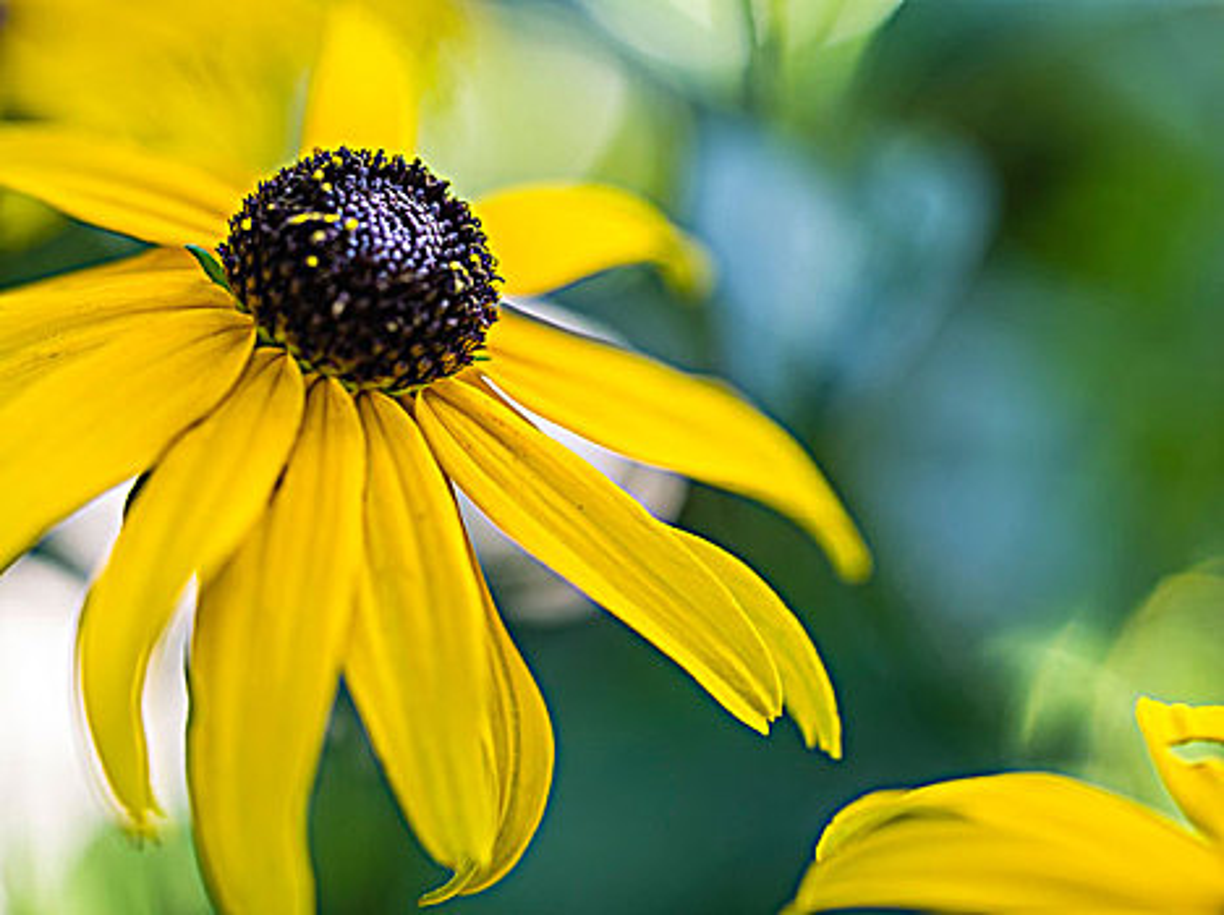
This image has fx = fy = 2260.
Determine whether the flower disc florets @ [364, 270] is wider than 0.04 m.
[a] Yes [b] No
b
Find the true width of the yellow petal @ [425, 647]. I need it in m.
0.008 m.
